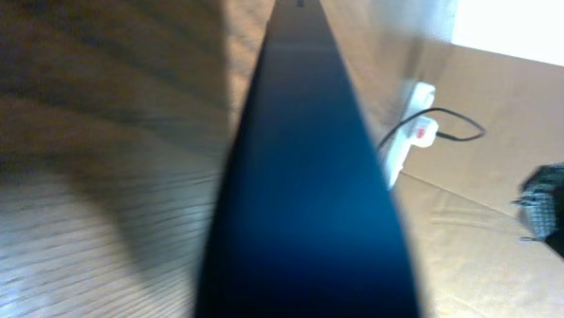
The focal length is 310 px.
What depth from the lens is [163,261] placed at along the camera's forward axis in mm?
122

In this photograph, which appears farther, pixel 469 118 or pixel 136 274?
pixel 469 118

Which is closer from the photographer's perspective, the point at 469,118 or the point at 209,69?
the point at 209,69

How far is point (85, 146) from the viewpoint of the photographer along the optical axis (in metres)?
0.078

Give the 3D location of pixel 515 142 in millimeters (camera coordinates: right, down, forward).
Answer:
(621, -43, 794)

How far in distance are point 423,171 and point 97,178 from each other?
3.165 feet

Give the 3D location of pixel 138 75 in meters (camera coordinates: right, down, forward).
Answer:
(-0.038, -0.022, 0.082)

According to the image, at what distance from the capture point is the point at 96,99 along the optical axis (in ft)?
0.247

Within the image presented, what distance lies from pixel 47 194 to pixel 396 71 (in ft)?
1.173

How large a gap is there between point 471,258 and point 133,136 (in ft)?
3.311

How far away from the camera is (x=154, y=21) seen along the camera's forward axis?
8.0 centimetres

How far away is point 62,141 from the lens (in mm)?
72

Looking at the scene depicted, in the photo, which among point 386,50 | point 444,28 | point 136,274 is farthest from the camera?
point 444,28

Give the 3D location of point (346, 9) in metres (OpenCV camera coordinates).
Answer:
(0.037, -0.085, 0.174)

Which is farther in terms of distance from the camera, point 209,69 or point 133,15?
point 209,69

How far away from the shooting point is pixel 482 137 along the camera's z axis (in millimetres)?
835

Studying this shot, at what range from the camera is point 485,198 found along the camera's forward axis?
0.838 meters

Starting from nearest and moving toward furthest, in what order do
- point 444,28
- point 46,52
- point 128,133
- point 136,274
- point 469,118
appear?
point 46,52 → point 128,133 → point 136,274 → point 444,28 → point 469,118

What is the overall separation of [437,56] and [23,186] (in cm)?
75.2

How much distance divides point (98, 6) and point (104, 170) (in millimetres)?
41

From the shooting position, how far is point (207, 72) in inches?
4.04

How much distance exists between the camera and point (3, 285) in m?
0.074

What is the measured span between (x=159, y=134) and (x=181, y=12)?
0.118 ft
